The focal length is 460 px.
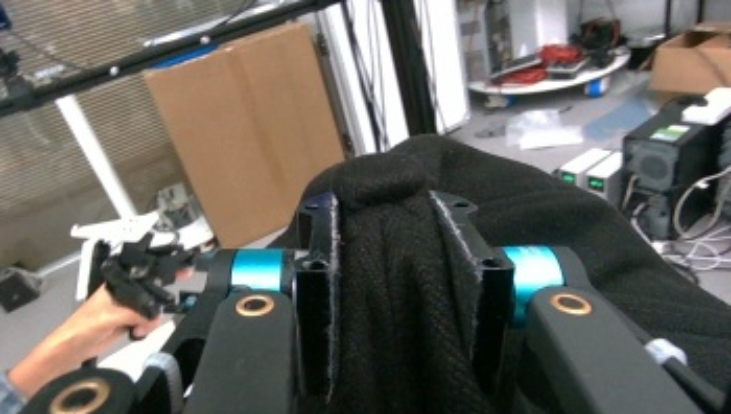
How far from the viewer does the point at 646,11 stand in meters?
2.869

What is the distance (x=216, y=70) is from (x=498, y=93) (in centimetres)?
178.2

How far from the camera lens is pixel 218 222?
2023 mm

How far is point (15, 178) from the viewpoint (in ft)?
7.080

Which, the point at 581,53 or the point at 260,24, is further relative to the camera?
the point at 581,53

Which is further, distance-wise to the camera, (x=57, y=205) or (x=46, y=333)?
(x=57, y=205)

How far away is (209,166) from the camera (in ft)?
6.310

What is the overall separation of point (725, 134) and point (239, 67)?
170.8 centimetres

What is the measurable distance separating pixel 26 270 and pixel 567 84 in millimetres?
3096

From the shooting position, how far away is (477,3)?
2.938 m

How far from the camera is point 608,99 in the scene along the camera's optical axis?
2.656 m

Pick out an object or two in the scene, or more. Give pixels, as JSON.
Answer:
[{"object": "black fabric", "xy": [406, 270]}]

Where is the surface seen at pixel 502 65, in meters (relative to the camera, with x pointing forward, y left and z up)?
(2.974, -0.874, 0.908)

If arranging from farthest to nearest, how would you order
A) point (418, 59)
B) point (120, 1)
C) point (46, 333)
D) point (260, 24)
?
point (120, 1)
point (46, 333)
point (418, 59)
point (260, 24)

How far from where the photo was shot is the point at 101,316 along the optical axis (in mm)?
475

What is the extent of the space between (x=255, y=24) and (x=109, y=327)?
1.040m

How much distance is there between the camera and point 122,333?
19.45 inches

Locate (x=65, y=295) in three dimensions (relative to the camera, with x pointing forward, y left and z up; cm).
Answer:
(210.7, 145.8, -43.2)
